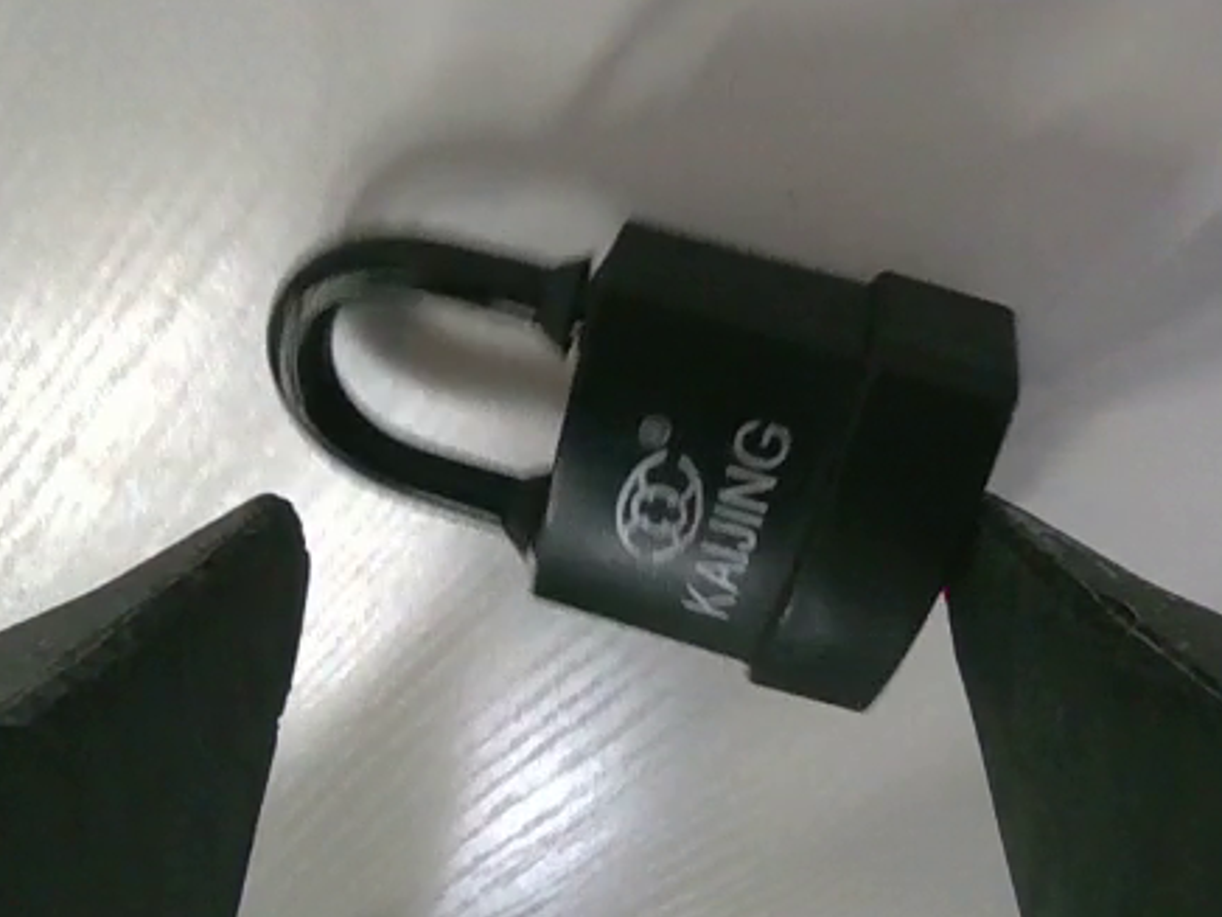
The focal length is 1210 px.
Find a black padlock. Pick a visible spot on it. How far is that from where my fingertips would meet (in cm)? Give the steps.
Where the fingertips would meet: pixel (617, 514), depth ≈ 14.9 cm
Black padlock: pixel (749, 508), depth ≈ 14.4 cm
Ahead = object depth − fingertip depth = 14.4 − 14.9 = -0.5 cm
Right of the fingertips ≈ 1.6 cm
Down from the fingertips ≈ -0.1 cm
Straight-line distance = √(ahead² + right² + down²) = √((-0.5)² + 1.6² + (-0.1)²) = 1.7 cm
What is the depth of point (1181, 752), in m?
0.085
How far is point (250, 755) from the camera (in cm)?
12.9
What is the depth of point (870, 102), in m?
0.139
